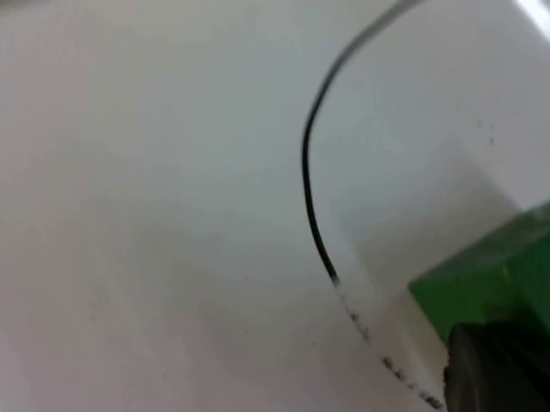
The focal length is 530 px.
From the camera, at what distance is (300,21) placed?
18.9cm

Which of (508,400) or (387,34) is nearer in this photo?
(508,400)

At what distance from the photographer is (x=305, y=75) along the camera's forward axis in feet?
0.60

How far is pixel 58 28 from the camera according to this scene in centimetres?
17.6

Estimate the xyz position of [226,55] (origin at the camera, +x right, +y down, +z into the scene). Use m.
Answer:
(-0.018, -0.055, 0.181)

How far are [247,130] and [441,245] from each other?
7.3cm

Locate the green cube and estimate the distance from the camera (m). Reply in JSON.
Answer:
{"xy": [481, 278], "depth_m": 0.124}

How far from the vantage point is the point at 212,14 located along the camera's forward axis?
18.5cm

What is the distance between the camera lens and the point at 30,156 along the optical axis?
0.16 metres

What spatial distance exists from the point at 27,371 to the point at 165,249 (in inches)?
1.94

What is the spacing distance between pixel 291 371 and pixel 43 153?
0.329 feet

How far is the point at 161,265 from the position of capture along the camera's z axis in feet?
0.52

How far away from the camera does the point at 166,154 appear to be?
0.552ft

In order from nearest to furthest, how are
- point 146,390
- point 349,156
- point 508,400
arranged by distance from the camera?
point 508,400 < point 146,390 < point 349,156

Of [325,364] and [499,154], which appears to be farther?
[499,154]

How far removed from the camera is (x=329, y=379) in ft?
0.51

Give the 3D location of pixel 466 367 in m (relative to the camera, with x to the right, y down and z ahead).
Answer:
(0.037, 0.030, 0.104)

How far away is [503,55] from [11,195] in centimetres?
17.4
